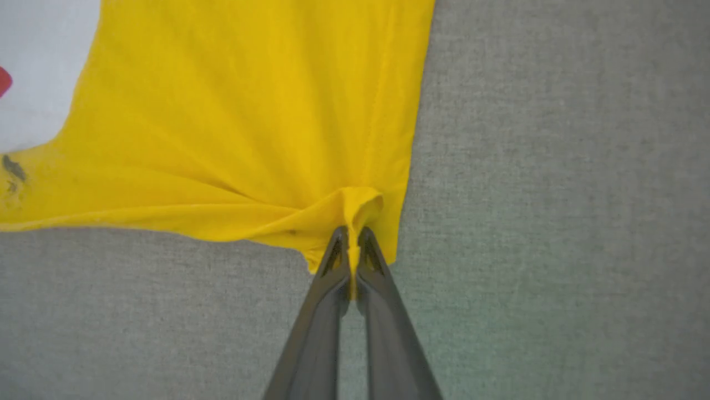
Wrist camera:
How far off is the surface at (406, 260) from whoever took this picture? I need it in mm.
104 millimeters

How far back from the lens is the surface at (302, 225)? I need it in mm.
99 millimeters

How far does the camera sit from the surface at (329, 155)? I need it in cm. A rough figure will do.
10 centimeters

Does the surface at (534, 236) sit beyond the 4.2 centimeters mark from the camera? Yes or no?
Yes

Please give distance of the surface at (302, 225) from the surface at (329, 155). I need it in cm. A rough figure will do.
3 centimeters

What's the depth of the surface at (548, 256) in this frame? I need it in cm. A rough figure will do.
10 centimeters

